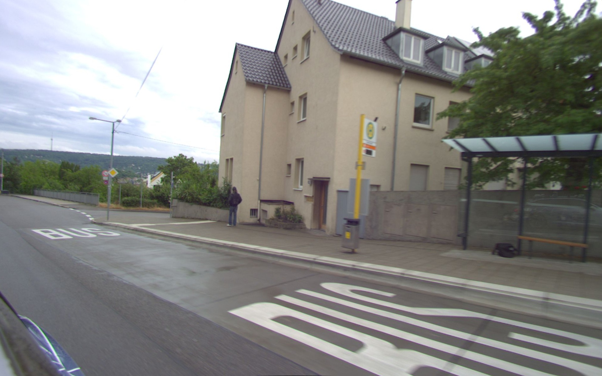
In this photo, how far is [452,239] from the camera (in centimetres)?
917

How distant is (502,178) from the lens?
8.71 meters

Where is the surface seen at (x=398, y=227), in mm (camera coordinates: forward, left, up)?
(10230, -3342, -1280)

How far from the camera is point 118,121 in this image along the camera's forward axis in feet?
97.1

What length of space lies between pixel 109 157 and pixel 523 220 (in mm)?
33864

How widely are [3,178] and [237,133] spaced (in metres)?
65.4

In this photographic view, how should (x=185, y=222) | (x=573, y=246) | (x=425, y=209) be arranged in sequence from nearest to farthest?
(x=573, y=246) < (x=425, y=209) < (x=185, y=222)

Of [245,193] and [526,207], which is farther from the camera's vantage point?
[245,193]

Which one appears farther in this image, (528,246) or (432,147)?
(432,147)

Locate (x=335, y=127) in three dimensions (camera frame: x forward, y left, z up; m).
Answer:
(11.99, -1.49, 2.24)

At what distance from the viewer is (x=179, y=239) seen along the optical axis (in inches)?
420

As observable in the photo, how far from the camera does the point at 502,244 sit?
7570 mm

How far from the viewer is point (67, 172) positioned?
58.5 meters

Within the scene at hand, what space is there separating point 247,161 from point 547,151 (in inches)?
469

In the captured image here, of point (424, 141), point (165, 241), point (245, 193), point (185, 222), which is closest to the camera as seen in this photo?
point (165, 241)

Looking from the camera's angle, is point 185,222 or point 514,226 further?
point 185,222

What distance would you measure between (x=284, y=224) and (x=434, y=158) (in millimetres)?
7393

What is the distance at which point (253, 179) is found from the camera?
628 inches

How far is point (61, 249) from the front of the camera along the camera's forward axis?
845 cm

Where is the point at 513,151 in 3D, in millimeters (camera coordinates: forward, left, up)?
(7693, -5343, 843)

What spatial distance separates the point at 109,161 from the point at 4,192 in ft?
143

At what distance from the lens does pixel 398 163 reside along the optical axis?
13.3 m

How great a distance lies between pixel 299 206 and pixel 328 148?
11.7ft
